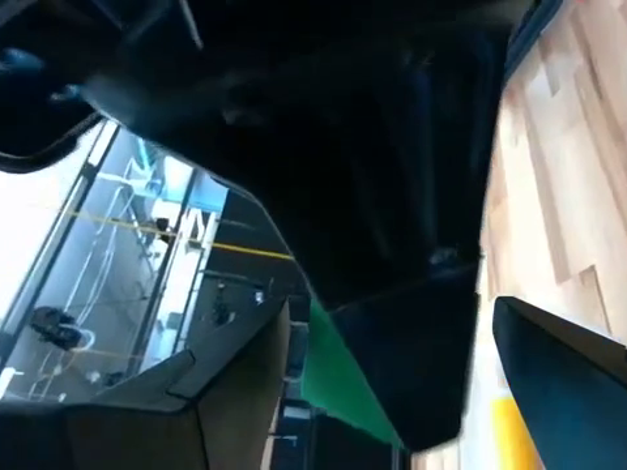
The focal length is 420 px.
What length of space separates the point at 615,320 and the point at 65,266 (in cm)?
392.3

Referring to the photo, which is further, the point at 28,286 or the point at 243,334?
the point at 28,286

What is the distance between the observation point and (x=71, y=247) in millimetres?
3551

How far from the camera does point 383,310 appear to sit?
69mm

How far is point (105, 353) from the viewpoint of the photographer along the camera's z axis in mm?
3748

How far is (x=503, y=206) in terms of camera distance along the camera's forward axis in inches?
17.13

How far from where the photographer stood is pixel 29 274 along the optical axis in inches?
122.34

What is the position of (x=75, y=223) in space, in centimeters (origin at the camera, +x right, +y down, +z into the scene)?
(-187.6, -8.7, 354.0)

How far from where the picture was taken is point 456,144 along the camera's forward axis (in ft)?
0.196

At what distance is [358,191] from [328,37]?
0.071 ft

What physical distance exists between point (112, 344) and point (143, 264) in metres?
0.717

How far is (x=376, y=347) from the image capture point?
0.231 feet

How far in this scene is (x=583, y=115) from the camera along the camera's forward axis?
0.335 m

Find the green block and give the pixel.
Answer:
(331,379)

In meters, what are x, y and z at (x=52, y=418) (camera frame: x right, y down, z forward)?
(-0.022, 0.015, 0.037)

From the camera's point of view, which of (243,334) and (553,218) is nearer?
(243,334)

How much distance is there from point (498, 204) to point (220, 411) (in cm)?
44.1

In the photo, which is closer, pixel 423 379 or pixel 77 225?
pixel 423 379
